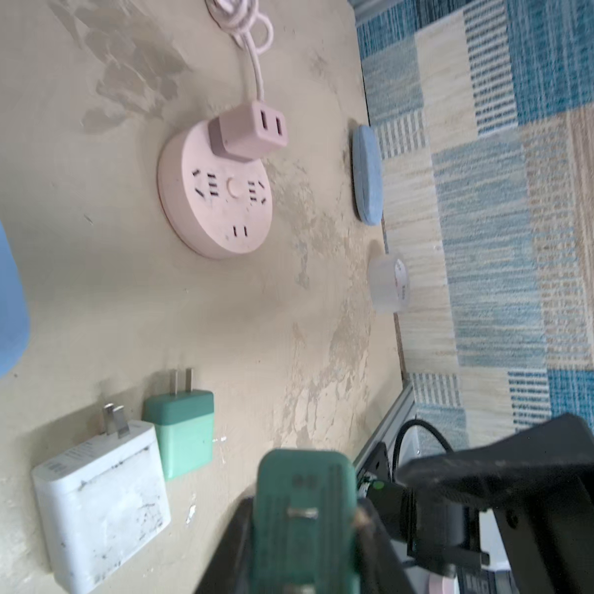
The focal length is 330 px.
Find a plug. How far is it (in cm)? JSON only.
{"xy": [249, 130], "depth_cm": 23.3}
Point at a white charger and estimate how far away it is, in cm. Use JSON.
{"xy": [100, 485], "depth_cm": 16.7}
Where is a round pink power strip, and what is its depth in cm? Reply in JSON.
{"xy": [216, 199], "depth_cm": 25.4}
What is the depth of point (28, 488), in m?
0.17
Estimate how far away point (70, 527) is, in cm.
15.6
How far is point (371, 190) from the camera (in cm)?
53.4
